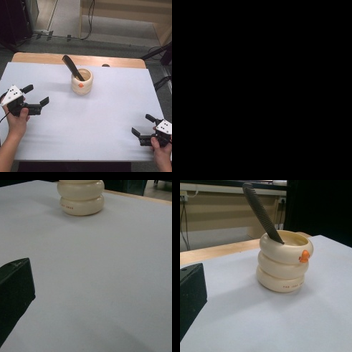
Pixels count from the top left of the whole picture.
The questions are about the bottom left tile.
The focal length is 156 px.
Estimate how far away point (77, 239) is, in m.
0.27
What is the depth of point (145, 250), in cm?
23.5
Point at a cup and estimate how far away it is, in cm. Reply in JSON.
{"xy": [79, 194], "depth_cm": 31.2}
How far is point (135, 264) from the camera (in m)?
0.21
